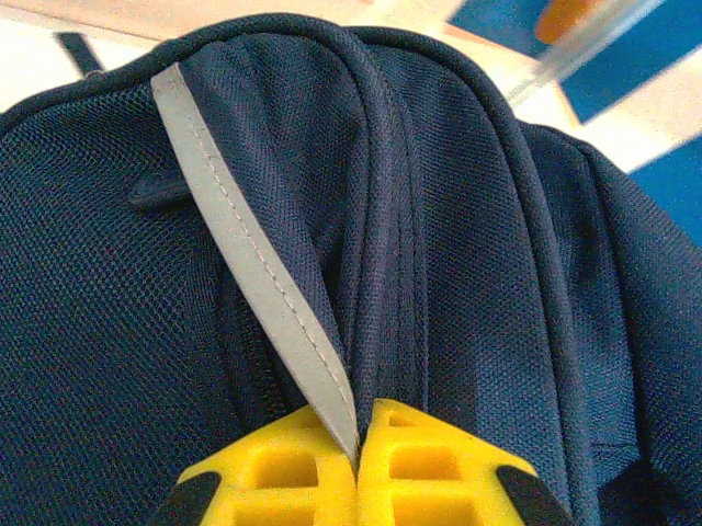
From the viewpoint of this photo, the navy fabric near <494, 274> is 10.1 cm away.
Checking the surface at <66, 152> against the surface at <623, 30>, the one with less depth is the surface at <66, 152>.
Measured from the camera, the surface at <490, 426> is 9.3 cm away.
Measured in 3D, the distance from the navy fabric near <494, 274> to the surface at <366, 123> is 4.5 cm.
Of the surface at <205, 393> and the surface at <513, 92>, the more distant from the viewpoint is the surface at <513, 92>.
